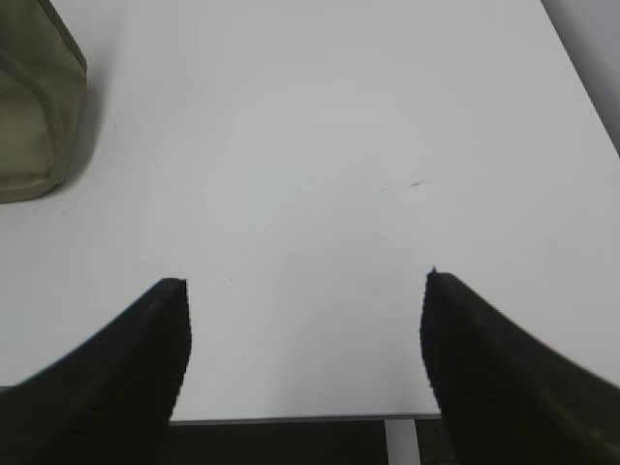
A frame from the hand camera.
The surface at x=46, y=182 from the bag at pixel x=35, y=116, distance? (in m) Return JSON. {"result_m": 0.056}
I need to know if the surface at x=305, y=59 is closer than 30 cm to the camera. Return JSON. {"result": false}
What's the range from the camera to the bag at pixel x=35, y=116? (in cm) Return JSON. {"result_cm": 37.1}
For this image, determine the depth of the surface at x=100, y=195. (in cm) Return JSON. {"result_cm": 40.5}
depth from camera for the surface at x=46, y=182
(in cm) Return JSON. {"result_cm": 39.6}
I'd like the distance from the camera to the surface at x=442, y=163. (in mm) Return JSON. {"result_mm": 419}
